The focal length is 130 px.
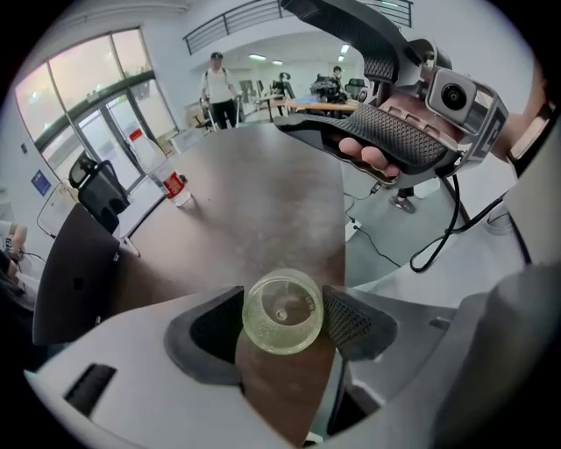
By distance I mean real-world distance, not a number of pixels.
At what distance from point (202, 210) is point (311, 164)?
1.038ft

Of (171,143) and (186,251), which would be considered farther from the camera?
(171,143)

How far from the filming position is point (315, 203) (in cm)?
26.9

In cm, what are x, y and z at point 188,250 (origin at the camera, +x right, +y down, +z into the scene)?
(-19.3, 5.7, 23.5)

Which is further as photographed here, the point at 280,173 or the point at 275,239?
the point at 280,173

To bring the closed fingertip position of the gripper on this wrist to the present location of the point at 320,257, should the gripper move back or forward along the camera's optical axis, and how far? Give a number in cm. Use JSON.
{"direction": "forward", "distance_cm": 9.3}

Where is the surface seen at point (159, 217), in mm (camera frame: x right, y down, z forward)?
(-356, -13, 304)

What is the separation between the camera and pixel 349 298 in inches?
2.70

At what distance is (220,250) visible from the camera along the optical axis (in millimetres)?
229

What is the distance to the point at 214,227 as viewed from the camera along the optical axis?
0.262 meters

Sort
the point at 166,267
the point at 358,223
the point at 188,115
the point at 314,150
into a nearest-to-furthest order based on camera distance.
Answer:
the point at 166,267 → the point at 314,150 → the point at 358,223 → the point at 188,115

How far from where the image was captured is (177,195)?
295 mm

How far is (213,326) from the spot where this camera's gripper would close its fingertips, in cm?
7.0

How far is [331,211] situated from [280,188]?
128 mm

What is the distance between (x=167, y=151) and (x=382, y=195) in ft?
16.534

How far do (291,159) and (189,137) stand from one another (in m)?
4.052

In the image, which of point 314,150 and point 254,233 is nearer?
point 254,233

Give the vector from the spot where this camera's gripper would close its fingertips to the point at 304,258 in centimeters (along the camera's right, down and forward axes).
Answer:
(2.7, 0.4, 9.5)

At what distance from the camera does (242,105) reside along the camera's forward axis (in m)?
4.135

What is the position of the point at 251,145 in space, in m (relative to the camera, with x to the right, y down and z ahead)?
(-0.128, -0.314, 0.487)

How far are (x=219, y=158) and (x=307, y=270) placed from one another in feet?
1.645

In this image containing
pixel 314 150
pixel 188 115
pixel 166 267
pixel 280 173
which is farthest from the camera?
pixel 188 115

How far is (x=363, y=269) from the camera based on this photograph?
0.941m

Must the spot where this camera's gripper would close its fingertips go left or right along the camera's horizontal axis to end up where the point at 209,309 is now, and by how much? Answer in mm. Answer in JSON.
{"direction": "left", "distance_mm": 46}

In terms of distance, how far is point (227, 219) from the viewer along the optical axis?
0.269 m

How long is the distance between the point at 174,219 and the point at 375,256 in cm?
131.3

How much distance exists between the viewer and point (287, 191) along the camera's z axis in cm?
29.8
